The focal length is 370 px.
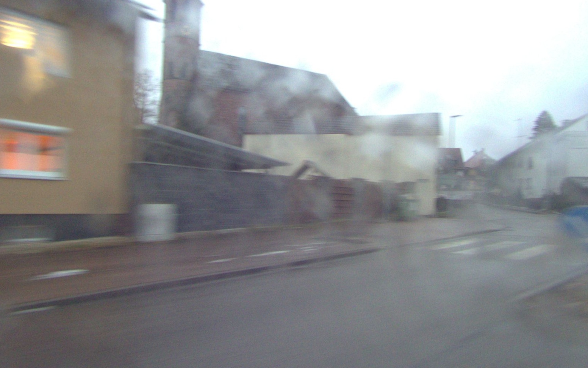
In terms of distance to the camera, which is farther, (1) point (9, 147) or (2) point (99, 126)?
(2) point (99, 126)

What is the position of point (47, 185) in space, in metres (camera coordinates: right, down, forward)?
(-6.07, 0.04, 8.83)

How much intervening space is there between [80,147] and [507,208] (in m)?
9.52

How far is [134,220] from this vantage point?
9.75m

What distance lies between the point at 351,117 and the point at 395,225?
1562 centimetres

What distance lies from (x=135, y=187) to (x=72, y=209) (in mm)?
1632

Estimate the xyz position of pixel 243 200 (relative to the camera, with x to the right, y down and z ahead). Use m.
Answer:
(-1.72, 0.54, 12.50)

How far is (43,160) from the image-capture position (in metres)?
8.86

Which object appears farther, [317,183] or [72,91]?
[317,183]

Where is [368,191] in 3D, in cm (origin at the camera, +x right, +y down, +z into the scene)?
(361, 36, 1838)

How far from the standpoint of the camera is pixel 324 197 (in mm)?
15724

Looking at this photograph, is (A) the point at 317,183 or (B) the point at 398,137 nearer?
(A) the point at 317,183

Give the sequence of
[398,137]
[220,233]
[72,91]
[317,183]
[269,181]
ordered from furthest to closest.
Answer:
1. [398,137]
2. [317,183]
3. [269,181]
4. [220,233]
5. [72,91]

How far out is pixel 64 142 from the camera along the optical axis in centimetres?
913

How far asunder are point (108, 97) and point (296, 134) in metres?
19.2

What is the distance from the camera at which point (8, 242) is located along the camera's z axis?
811 cm

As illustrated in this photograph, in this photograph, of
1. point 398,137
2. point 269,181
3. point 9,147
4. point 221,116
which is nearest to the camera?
point 9,147

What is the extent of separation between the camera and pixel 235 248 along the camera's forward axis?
8.73m

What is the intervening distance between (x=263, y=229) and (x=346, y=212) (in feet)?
17.5

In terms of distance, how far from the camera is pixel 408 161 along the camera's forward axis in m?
25.5

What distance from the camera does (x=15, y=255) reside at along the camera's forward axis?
8.01 meters

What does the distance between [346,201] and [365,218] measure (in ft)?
3.82

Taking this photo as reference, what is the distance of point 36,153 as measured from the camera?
8.73 m
